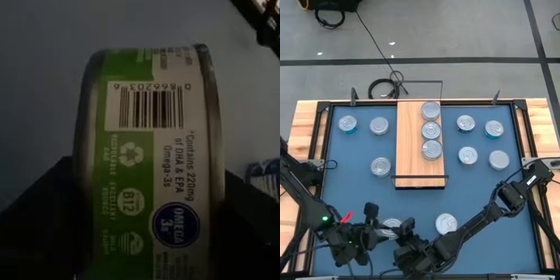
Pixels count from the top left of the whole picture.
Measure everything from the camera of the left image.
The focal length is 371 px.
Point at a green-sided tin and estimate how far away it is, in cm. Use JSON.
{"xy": [148, 152], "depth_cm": 8.5}
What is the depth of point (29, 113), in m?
0.167
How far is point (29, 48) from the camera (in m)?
0.179
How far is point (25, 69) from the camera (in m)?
0.174
